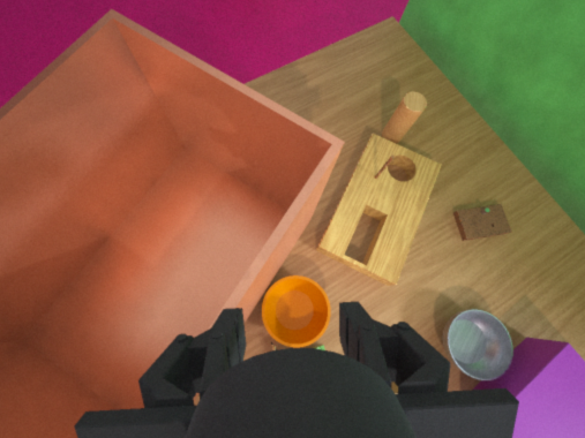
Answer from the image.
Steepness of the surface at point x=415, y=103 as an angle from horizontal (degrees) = 0
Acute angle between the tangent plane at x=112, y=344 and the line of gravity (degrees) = 90
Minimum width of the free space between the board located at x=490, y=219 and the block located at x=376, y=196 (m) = 0.054
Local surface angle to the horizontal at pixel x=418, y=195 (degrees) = 0
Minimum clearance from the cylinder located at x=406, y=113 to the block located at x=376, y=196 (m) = 0.018
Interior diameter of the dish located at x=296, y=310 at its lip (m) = 0.083
